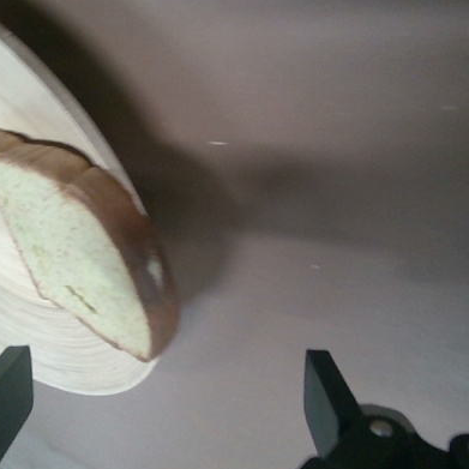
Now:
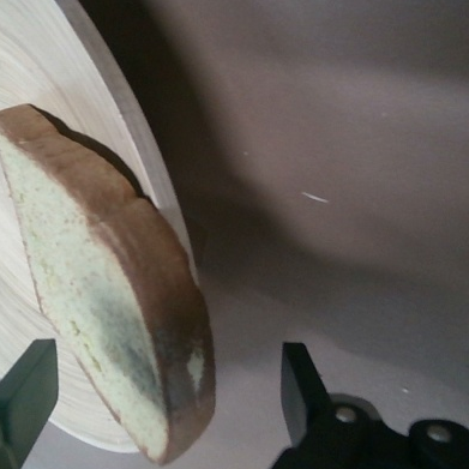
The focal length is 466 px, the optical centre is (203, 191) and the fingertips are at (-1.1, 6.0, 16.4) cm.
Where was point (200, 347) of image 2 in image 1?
[155, 254]
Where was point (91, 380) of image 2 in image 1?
[92, 328]
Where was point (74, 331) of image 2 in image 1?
[70, 292]
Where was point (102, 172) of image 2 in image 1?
[62, 156]
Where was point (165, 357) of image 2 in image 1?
[132, 263]
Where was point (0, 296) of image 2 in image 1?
[2, 302]
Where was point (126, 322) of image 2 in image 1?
[101, 252]
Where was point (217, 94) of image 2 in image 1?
[133, 85]
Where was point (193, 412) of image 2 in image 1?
[162, 305]
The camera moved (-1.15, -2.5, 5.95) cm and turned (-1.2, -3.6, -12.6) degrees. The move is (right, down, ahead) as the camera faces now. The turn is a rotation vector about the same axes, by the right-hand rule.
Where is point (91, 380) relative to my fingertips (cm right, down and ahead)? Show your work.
Same point in image 1: (92, 328)
Lens distortion: small
Without the rotation = (92, 328) rotated by (1.2, 3.6, 12.6) degrees = (97, 292)
Disparity in y = 292 - 380 = -88 px
Pixels from centre = 292 - 191 = 101 px
Depth = (focal length * move down - pixels from centre * move ahead) / disparity = (466 * (-2.5) - 101 * 5.95) / (-88) = (-1165 - 600.95) / (-88) = -1765.95 / (-88) = 20.1 cm
Right of the camera = (x - centre x) * depth / focal length = (91 - 203) * 20.1 / 466 = -4.8 cm
Down from the camera = (y - centre y) * depth / focal length = (380 - 191) * 20.1 / 466 = 8.2 cm
From the fingertips = (right, down, depth) - fingertips = (-4.8, 8.2, 20.1) - (-1.1, 6.0, 16.4) = (-3.7, 2.2, 3.7) cm
Is that point where the fingertips would close? no
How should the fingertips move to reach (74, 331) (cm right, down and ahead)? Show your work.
Same point in image 1: (70, 292)
Lens distortion: small
Without the rotation = (70, 292) rotated by (1.2, 3.6, 12.6) degrees = (84, 253)
Disparity in y = 253 - 331 = -78 px
Pixels from centre = 253 - 191 = 62 px
Depth = (focal length * move down - pixels from centre * move ahead) / disparity = (466 * (-2.5) - 62 * 5.95) / (-78) = (-1165 - 368.9) / (-78) = -1533.9 / (-78) = 19.7 cm
Right of the camera = (x - centre x) * depth / focal length = (74 - 203) * 19.7 / 466 = -5.5 cm
Down from the camera = (y - centre y) * depth / focal length = (331 - 191) * 19.7 / 466 = 5.9 cm
From the fingertips = (right, down, depth) - fingertips = (-5.5, 5.9, 19.7) - (-1.1, 6.0, 16.4) = (-4.4, -0.1, 3.3) cm
Is that point where the fingertips would close? no
